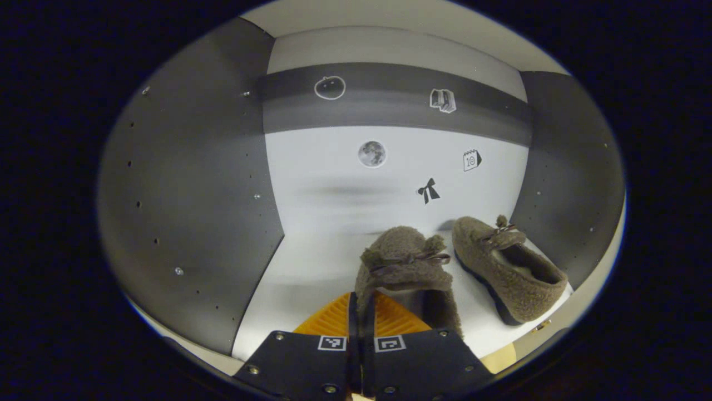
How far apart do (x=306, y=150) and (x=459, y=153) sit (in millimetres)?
233

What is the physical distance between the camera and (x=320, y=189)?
0.859ft

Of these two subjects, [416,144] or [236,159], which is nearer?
[236,159]

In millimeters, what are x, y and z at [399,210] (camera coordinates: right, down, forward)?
(71, 13, 286)

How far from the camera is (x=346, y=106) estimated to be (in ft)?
0.666

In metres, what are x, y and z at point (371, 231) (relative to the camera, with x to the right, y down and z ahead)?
(0.026, 0.056, 0.305)

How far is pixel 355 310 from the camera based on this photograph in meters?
0.099

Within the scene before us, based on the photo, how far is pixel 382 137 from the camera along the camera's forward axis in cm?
22.7

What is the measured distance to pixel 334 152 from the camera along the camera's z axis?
0.235 m

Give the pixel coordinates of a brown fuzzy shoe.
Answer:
(403, 268)

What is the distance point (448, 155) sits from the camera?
241mm

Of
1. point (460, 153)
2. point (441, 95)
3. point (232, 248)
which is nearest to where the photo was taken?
point (232, 248)

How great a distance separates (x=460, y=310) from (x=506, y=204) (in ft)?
0.921

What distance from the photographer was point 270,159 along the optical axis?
0.765 feet

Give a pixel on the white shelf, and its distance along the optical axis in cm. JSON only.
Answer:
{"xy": [300, 268], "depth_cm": 24.3}

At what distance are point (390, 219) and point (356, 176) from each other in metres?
0.101

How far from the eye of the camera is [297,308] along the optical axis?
17.3 cm

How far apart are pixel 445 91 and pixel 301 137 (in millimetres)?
227
